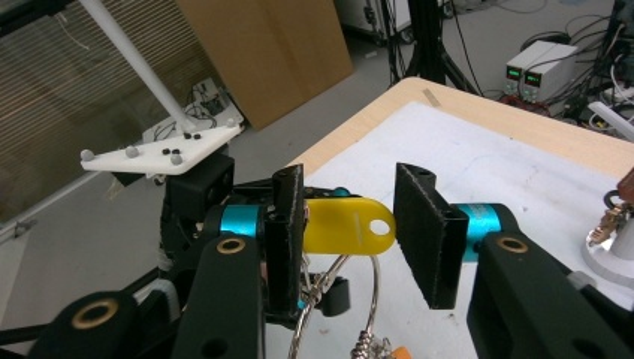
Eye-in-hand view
Which is the closer of the two, the spot at <196, 27> or the spot at <426, 269>? Answer: the spot at <426, 269>
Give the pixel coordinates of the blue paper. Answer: not in frame
depth of the spot at <525, 199>
(Unit: inches) Answer: approx. 15.1 inches
